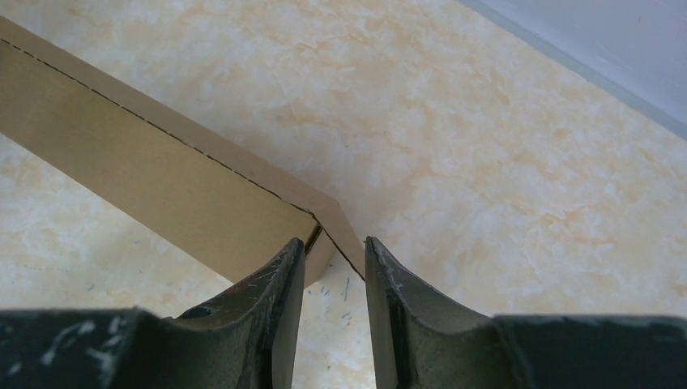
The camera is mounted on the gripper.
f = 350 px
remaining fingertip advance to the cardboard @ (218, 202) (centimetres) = 4.1
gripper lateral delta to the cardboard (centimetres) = left by 6.5
